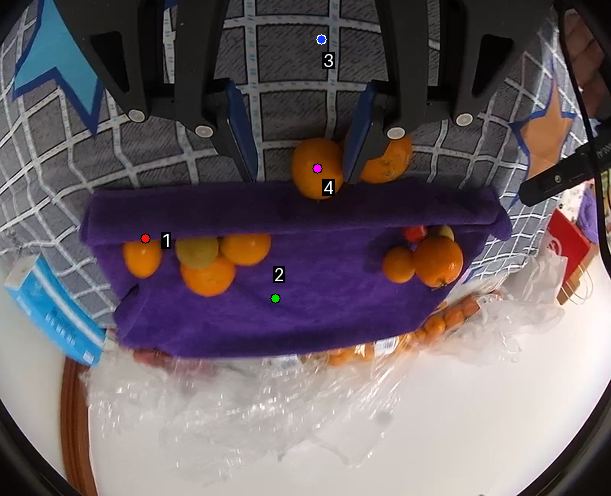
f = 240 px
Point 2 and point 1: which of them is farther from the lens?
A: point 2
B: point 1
A: point 2
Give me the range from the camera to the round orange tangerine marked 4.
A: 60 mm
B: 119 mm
B: 119 mm
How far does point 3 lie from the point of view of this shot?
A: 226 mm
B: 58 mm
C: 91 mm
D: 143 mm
C: 91 mm
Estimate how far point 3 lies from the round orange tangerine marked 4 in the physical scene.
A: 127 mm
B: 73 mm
B: 73 mm
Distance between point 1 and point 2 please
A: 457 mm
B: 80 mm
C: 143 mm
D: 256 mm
C: 143 mm
